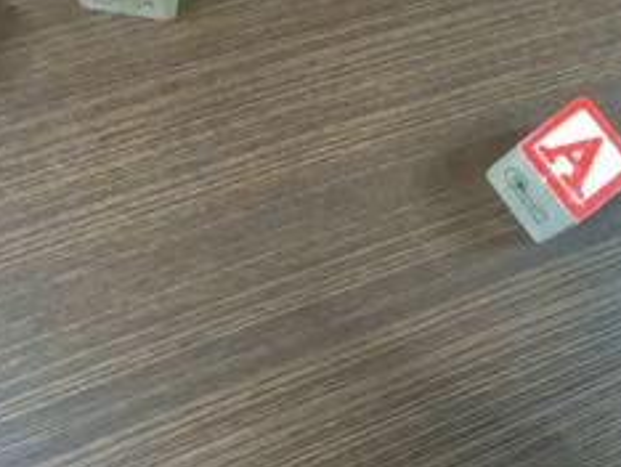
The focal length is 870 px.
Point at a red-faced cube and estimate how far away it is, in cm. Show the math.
Pixel: (569, 165)
Edge pixels: (512, 212), (615, 132)
Apparent span = sqrt((615 - 512)^2 + (212 - 132)^2) = 130 px
True span ≈ 4.0 cm
Depth = focal length * true span / apparent span = 870 * 4.0 / 130 = 26.8 cm
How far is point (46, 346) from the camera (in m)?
0.241
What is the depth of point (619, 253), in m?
0.283
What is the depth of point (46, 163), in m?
0.254
